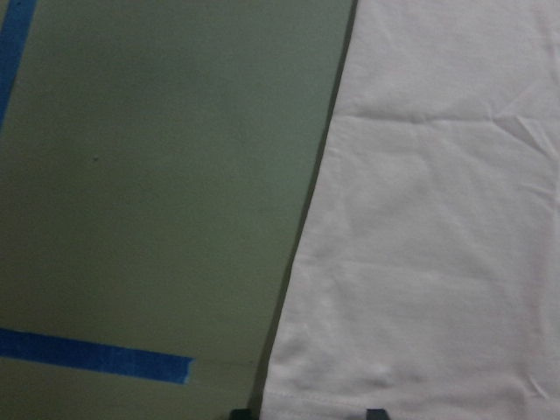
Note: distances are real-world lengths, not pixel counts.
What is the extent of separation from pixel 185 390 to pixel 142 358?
21mm

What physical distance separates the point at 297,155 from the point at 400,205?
0.163 ft

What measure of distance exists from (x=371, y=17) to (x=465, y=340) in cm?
14.8

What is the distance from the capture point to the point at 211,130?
0.564ft

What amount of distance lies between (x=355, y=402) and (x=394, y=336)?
0.031m

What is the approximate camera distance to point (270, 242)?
0.558 feet

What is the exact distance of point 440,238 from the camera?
17.7cm

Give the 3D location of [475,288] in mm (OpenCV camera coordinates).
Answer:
(85, 33, 177)

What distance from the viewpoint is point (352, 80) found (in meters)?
0.180

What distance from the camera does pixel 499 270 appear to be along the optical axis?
7.04 inches

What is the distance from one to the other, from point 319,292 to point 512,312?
8.6 cm

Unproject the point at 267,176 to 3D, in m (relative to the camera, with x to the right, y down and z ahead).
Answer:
(-0.006, -0.015, 0.172)

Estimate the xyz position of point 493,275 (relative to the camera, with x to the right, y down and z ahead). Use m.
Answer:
(0.093, 0.028, 0.178)

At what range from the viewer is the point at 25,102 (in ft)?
0.540

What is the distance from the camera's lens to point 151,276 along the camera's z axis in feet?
0.537

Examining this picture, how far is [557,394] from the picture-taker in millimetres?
176

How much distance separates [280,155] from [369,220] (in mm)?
47

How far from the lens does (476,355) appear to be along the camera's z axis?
0.174 meters

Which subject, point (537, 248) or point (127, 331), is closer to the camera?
point (127, 331)
